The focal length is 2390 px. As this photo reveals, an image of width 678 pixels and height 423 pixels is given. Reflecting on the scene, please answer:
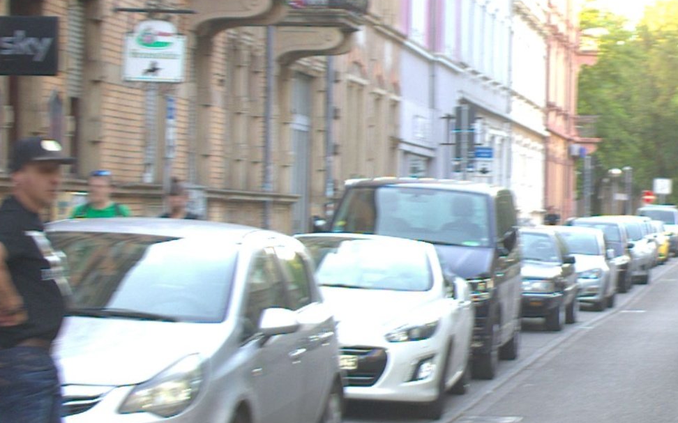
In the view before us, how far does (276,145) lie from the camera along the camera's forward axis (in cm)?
3589

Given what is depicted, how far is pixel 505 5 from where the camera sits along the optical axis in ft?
210

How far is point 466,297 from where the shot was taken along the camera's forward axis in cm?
1927

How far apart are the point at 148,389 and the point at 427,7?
131ft

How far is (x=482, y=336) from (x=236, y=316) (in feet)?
22.1

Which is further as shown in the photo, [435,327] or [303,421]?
[435,327]

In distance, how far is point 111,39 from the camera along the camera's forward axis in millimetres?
27053

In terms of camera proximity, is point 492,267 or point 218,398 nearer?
point 218,398

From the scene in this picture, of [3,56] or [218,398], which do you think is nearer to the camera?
[218,398]

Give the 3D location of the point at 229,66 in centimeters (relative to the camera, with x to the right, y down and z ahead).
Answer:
(-149, -196, 3262)

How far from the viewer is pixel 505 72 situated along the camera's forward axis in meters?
64.6

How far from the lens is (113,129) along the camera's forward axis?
27.0 meters

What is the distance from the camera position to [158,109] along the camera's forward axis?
28.7 meters

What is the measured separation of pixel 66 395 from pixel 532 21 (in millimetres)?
63465

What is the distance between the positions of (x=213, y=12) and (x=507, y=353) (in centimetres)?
979

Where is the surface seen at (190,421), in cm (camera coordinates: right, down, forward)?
(-69, 96, 1107)

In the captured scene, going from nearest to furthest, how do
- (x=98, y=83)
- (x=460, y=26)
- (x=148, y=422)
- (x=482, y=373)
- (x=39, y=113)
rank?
(x=148, y=422) < (x=482, y=373) < (x=39, y=113) < (x=98, y=83) < (x=460, y=26)

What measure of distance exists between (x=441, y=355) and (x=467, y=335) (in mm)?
480

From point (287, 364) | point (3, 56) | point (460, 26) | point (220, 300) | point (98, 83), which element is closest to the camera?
point (287, 364)

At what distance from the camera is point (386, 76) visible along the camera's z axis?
145 feet

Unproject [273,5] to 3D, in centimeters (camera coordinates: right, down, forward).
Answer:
(-85, -267, 3120)

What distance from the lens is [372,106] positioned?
4305 cm

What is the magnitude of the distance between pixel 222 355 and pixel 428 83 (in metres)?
39.6
